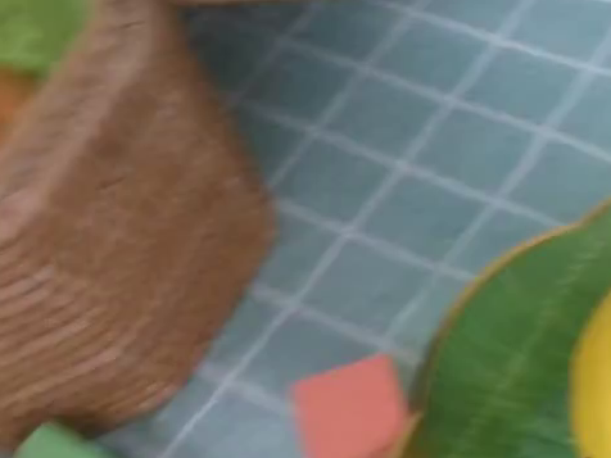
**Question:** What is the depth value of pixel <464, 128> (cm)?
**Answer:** 49.4

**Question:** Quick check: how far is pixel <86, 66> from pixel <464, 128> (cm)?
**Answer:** 17.4

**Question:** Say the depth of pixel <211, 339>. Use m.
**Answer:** 0.461

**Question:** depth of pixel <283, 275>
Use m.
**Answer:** 0.474

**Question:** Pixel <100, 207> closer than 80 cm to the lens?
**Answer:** yes

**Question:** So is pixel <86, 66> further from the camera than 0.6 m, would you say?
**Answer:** no

